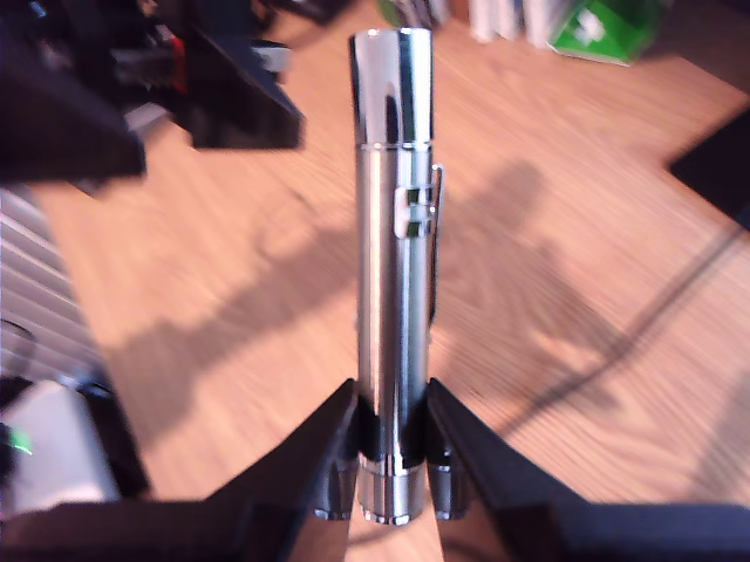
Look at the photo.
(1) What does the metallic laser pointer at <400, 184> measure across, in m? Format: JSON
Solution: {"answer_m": 0.017}
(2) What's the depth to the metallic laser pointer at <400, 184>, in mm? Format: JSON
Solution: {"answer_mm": 106}
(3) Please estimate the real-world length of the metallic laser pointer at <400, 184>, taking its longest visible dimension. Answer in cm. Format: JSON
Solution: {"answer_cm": 10.4}
